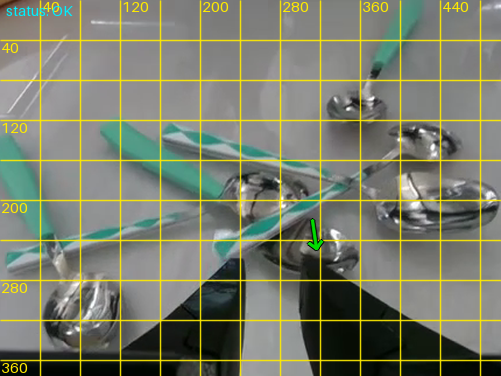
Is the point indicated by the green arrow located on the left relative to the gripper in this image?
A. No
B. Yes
A
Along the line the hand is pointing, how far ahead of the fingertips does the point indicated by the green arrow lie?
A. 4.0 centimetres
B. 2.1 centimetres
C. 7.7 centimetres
C
